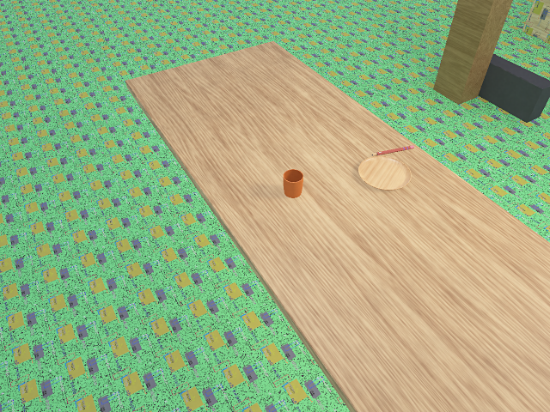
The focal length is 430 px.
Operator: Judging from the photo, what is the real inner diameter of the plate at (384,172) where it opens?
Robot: Approx. 12.9 centimetres.
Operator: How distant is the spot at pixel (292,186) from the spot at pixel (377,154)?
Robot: Approx. 28.4 centimetres.
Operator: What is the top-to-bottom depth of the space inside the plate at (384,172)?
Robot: Approx. 0.8 centimetres.
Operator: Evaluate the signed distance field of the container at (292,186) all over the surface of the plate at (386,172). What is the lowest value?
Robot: Approx. 15.2 centimetres.
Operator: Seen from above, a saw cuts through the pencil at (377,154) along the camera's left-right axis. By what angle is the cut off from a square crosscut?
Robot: Approx. 74 degrees.
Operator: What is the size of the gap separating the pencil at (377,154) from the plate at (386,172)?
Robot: Approx. 1.2 centimetres.
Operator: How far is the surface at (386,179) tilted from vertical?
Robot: Approx. 90 degrees.
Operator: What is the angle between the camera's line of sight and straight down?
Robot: Approx. 45 degrees.
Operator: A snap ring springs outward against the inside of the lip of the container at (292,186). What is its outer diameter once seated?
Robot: Approx. 4.5 centimetres.
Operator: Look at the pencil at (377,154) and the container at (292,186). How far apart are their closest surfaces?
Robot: Approx. 23.0 centimetres.
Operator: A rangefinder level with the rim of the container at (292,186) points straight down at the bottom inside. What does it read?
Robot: Approx. 4.4 centimetres.
